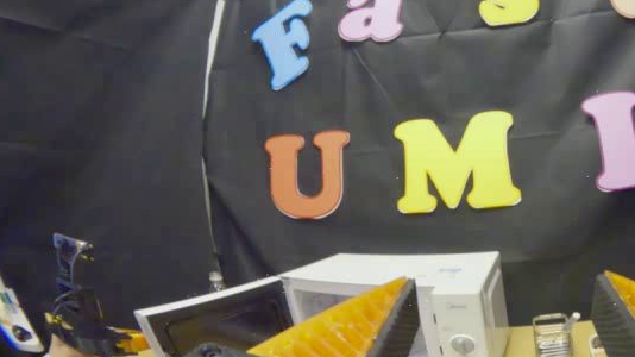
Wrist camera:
(1) Given the point at (186, 276) and the point at (419, 66), return the one farther from the camera.
Solution: point at (186, 276)
(2) Give me the direct distance from the point at (186, 276) to the point at (345, 74). (in feet) Digits only.
Solution: 3.3
(3) So is the point at (177, 224) further from the camera than 2ft, would you say? (Y/N)
Solution: Y
